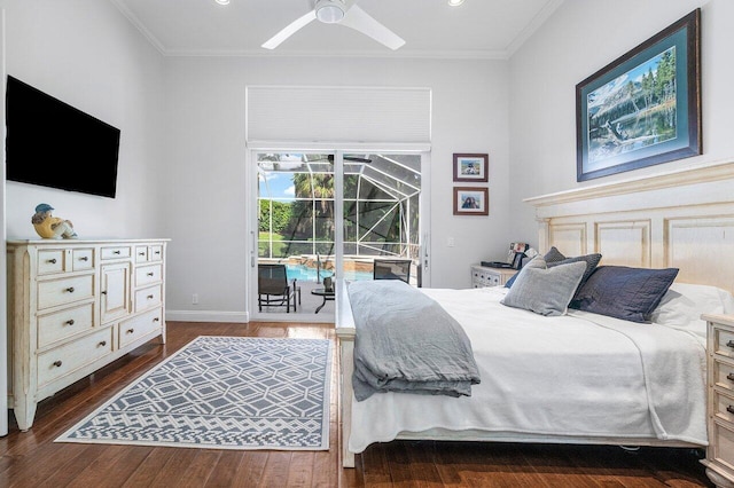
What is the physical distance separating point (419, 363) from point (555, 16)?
372cm

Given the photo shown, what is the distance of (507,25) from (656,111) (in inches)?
85.6

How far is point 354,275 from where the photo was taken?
482cm

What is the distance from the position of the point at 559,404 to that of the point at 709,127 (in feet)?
5.85

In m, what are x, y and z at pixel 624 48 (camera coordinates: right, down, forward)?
(1.88, -1.42, 2.80)

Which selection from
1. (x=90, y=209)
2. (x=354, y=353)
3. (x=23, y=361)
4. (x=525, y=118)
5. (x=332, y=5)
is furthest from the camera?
(x=525, y=118)

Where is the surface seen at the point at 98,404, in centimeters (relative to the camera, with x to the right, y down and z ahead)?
(-169, 101, 242)

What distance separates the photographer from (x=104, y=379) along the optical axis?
283cm

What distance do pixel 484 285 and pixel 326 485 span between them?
299 centimetres

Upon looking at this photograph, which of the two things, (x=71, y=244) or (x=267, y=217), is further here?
(x=267, y=217)

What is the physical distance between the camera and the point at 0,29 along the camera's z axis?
197cm

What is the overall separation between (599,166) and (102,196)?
423 cm

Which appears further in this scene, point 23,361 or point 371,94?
point 371,94

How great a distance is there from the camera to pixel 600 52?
306 cm

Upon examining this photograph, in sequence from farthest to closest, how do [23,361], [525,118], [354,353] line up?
[525,118] > [23,361] > [354,353]

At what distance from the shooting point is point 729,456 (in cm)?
156

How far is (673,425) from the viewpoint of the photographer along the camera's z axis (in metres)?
1.72

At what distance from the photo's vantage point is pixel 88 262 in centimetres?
260

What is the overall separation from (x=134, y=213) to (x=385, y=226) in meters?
2.79

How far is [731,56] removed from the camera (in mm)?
2027

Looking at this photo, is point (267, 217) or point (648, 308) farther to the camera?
point (267, 217)

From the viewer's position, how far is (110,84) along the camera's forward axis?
363 centimetres

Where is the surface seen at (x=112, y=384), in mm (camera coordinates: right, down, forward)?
(-1812, 1002, 2746)
